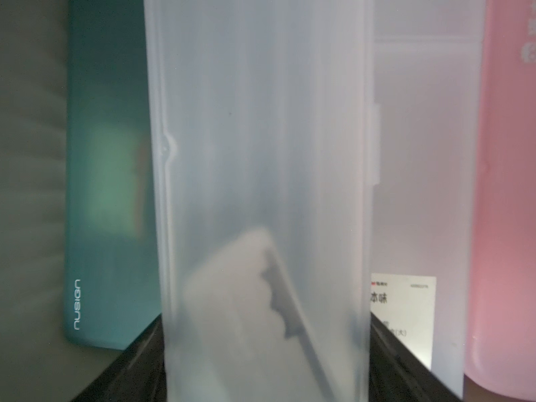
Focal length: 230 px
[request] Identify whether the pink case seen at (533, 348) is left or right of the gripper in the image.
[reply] right
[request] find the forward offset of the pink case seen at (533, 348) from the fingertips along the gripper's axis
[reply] roughly 0.014 m
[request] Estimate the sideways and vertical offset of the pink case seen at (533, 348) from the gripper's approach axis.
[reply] right by 0.143 m, down by 0.034 m
